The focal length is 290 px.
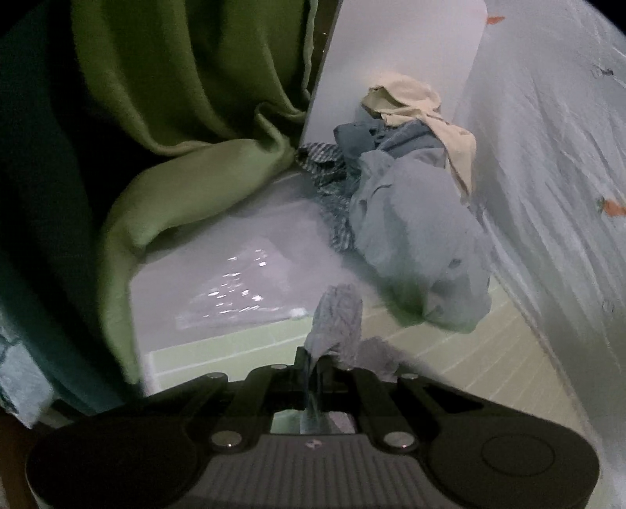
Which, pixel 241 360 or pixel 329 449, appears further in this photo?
pixel 241 360

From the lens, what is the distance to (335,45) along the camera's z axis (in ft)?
1.169

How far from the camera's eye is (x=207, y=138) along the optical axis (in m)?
0.365

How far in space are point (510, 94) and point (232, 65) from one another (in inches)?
21.13

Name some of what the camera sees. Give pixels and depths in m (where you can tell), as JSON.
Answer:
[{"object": "green curtain", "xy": [188, 118], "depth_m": 0.315}, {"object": "pale printed sheet", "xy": [548, 196], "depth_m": 0.399}, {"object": "grey garment", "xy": [339, 317]}, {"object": "clear plastic bag", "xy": [235, 290]}]

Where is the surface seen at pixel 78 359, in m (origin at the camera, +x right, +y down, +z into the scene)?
(-0.293, 0.098, 0.269)

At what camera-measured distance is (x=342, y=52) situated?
14.57 inches

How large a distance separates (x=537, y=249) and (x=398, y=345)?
38.3 centimetres

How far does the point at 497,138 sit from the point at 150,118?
2.082 feet

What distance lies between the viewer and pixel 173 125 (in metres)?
0.310

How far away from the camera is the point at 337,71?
15.51 inches

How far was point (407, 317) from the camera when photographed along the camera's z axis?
0.385 meters

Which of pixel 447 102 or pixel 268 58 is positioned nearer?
pixel 268 58

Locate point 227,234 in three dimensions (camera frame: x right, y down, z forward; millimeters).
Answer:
(-111, -62, 370)

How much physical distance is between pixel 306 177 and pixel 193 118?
0.213 meters

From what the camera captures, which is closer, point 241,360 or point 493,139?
point 241,360

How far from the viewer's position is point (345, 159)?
426 millimetres

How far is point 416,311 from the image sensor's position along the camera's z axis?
0.390m
